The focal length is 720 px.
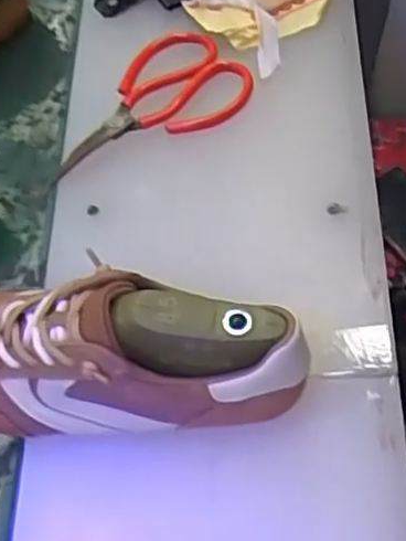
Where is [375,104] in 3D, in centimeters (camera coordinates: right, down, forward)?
(22.8, -21.9, 93.0)

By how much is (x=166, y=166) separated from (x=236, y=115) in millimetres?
75

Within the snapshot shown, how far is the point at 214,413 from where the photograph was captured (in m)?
0.437

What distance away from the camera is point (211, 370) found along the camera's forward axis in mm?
427

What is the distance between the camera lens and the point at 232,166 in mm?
574

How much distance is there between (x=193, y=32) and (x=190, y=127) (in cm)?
11.2

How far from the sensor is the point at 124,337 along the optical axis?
16.28 inches

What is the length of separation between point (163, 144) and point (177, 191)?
1.78 inches

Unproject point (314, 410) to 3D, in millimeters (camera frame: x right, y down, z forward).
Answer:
(74, 91, 468)

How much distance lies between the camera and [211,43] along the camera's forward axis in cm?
62.6

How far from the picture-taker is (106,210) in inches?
22.06

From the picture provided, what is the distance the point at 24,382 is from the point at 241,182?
0.227m

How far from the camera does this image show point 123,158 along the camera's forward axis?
0.571 meters

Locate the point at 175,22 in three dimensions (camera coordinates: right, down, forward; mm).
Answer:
(-23, -224, 657)

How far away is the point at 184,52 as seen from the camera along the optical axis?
24.97 inches

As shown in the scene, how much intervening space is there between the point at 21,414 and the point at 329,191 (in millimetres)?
273

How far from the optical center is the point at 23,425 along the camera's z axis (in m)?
0.460
